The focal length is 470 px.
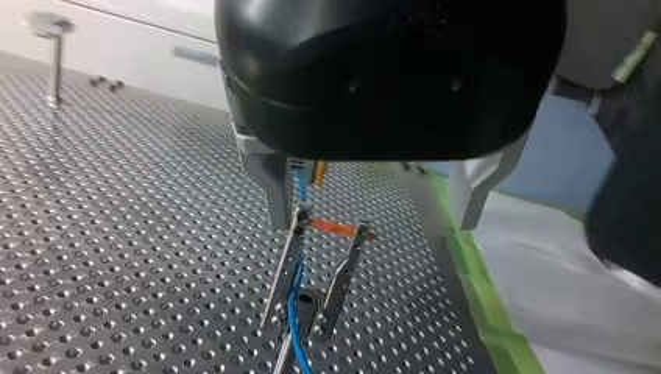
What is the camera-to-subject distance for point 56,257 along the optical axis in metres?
0.37

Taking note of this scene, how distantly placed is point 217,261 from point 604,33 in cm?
113.8

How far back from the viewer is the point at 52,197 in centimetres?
44.2

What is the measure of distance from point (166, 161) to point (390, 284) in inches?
12.26

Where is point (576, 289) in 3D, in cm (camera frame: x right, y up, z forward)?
(30.7, -11.2, 60.9)

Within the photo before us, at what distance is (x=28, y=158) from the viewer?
1.617ft

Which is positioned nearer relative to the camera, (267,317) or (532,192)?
(267,317)

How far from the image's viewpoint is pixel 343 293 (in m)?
0.20

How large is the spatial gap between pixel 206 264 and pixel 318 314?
232 millimetres

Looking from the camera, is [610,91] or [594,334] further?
[610,91]

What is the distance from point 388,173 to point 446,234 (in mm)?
185

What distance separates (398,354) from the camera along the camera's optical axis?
0.38 metres

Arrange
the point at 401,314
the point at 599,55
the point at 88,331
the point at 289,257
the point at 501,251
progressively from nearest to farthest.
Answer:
the point at 289,257 < the point at 88,331 < the point at 401,314 < the point at 501,251 < the point at 599,55

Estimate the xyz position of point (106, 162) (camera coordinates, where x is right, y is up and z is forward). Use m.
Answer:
(-0.257, 0.044, 0.533)

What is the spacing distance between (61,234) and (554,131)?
108.6cm

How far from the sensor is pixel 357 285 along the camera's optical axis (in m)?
0.46

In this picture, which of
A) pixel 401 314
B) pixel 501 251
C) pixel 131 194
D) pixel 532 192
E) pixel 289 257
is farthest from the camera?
pixel 532 192

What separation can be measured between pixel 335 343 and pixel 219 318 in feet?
0.30

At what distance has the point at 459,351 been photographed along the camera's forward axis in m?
0.41

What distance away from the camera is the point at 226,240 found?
45.9 centimetres

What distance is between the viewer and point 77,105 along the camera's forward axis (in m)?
0.66

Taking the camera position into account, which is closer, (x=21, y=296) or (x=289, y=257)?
(x=289, y=257)

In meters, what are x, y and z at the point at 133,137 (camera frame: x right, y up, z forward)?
(-0.262, 0.082, 0.614)
